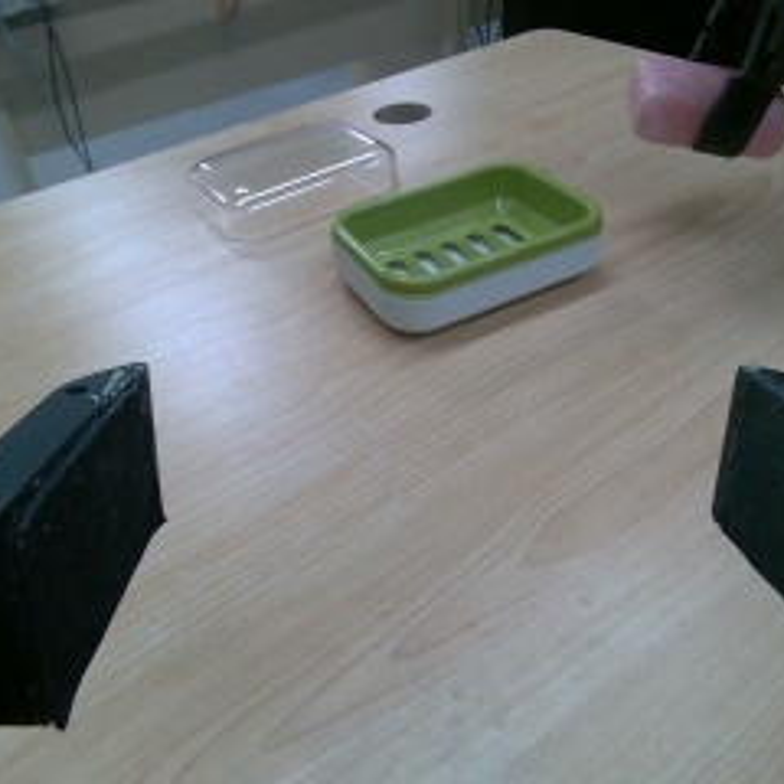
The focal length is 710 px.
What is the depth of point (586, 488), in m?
0.281
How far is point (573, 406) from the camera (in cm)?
31.6
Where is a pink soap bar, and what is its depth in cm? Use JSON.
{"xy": [674, 86], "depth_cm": 36.5}
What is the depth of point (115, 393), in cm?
9.0
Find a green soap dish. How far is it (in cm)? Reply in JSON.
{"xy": [511, 253], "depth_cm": 35.0}
